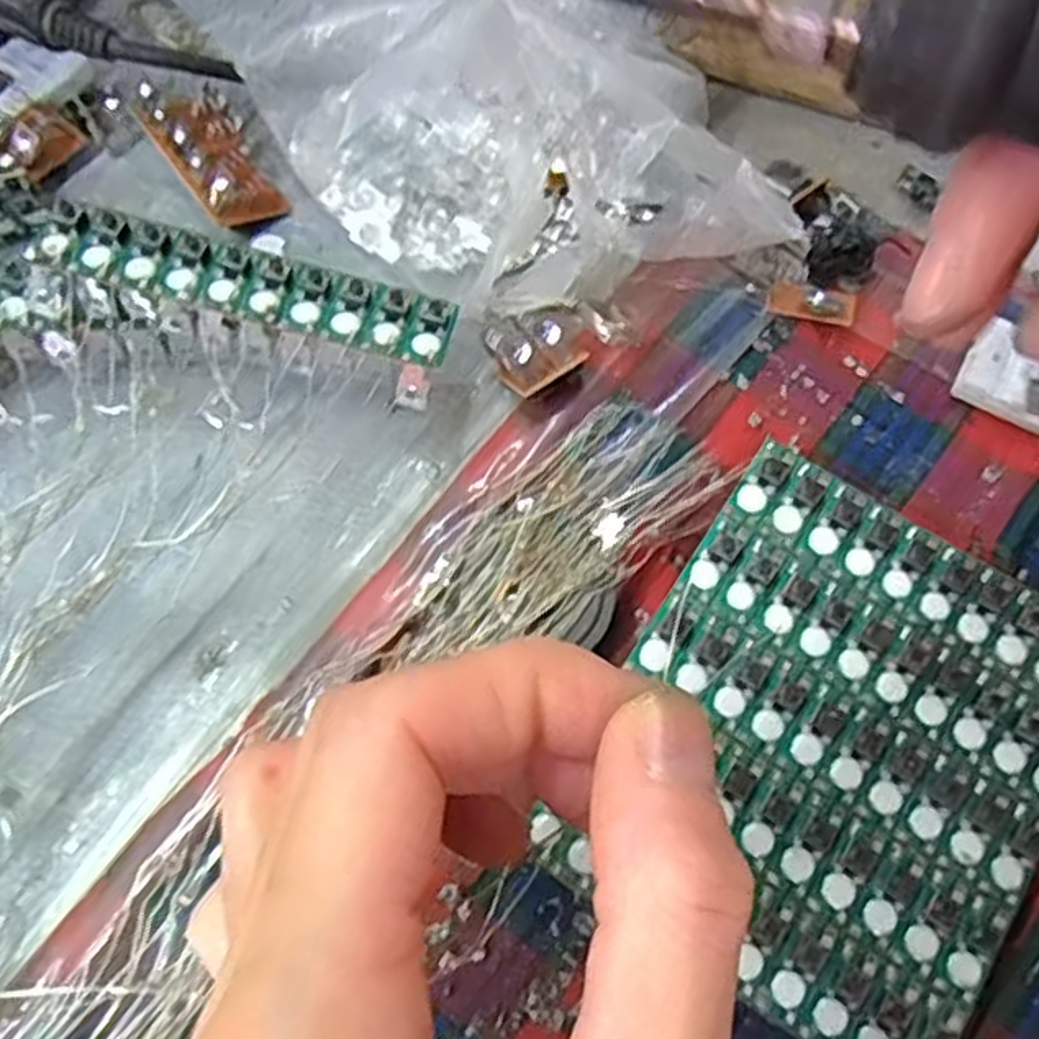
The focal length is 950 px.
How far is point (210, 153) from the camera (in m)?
0.25
